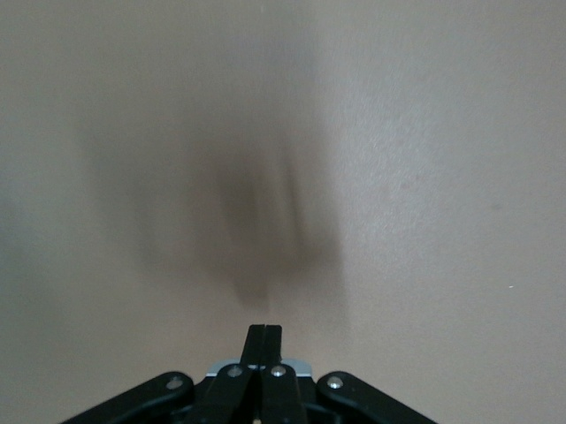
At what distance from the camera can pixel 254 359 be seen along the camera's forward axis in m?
0.13

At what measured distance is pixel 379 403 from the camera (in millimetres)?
99

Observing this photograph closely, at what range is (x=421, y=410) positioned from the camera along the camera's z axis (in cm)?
21.0

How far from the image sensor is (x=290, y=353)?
0.21 meters

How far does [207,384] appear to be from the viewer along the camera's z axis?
117 mm

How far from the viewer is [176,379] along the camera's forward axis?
11.1cm

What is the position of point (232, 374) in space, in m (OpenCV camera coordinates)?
(-0.018, 0.054, 0.116)

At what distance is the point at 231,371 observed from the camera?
0.12 meters

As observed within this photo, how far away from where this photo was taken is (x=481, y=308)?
0.631ft

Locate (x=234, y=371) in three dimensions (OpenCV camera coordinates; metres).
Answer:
(-0.018, 0.054, 0.118)

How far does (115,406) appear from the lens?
0.10 metres
